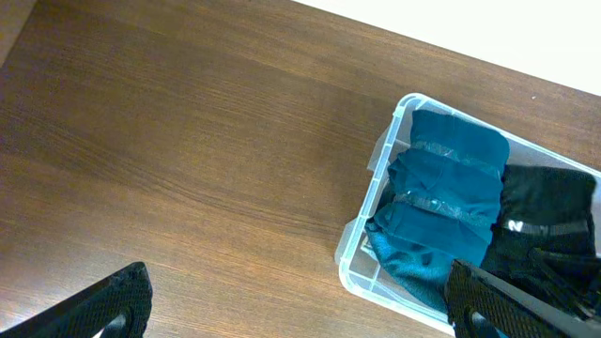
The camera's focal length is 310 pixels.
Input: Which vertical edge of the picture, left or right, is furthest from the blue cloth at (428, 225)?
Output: left
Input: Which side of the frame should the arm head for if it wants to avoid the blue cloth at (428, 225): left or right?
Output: left
